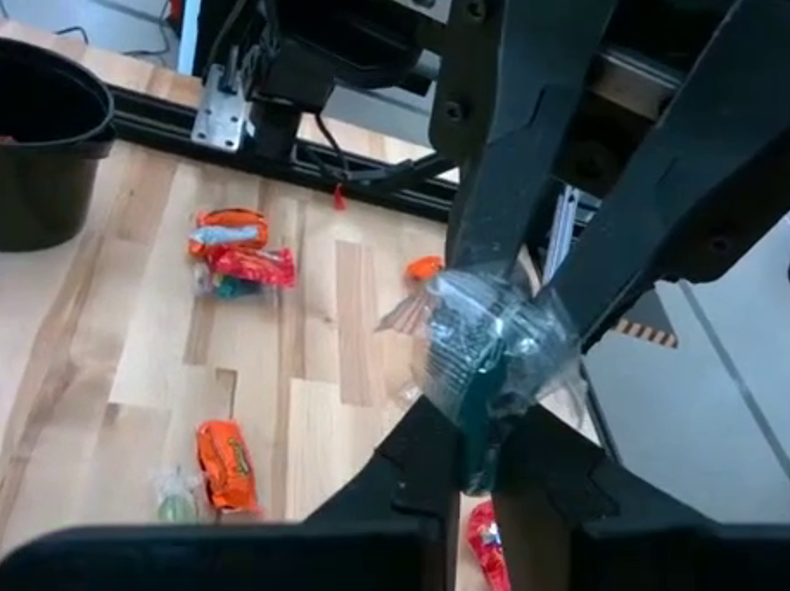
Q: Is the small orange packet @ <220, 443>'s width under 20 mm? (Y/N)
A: N
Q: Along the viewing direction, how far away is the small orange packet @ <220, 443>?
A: Roughly 39.7 cm from the viewpoint.
